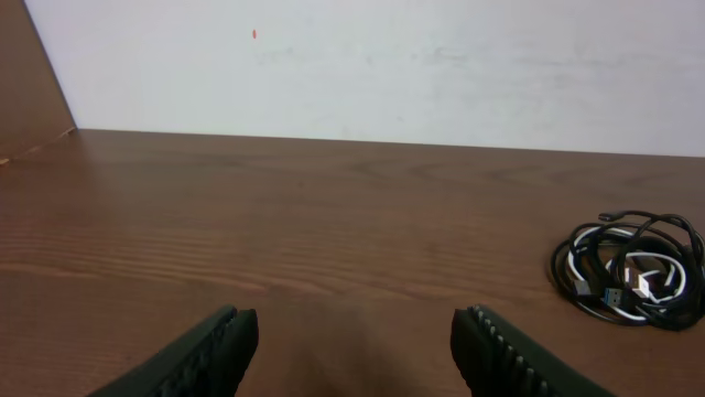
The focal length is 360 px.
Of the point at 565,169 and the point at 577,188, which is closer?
the point at 577,188

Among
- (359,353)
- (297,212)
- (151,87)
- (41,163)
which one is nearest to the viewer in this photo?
(359,353)

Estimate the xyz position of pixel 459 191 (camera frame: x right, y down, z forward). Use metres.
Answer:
(0.140, -0.010, 0.479)

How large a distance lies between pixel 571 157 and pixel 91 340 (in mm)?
655

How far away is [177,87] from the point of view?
1.931 feet

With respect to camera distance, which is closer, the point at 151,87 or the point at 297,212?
the point at 297,212

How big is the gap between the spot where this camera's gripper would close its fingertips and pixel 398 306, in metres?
0.23

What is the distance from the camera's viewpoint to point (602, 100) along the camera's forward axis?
54.2 cm

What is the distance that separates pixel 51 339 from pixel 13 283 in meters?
0.09

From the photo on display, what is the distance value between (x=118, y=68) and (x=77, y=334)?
0.47 meters

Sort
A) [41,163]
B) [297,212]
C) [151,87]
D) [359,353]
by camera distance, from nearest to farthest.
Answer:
[359,353] → [297,212] → [41,163] → [151,87]

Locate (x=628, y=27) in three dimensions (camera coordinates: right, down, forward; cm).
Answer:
(37.7, -23.7, 48.8)

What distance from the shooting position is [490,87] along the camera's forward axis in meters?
0.55

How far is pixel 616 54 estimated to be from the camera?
0.51m

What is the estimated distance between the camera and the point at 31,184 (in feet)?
1.56

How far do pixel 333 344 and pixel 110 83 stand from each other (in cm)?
59.1

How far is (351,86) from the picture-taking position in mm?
561

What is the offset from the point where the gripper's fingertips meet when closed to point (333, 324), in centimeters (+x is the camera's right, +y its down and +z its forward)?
(-1.7, 7.0, 19.9)

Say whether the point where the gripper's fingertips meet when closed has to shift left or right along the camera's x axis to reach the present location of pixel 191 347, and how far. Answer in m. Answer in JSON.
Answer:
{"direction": "left", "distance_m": 0.031}

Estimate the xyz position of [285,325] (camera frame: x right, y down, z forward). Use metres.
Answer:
(-0.057, 0.104, 0.292)

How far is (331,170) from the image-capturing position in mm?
523

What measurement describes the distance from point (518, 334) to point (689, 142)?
0.71 metres

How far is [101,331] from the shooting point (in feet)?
0.93

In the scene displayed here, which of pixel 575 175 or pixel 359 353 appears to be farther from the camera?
pixel 575 175

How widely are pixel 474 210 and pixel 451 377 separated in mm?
231

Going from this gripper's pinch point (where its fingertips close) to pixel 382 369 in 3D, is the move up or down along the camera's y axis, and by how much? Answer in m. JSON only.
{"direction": "down", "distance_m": 0.091}

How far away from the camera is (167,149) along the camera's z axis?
1.896ft
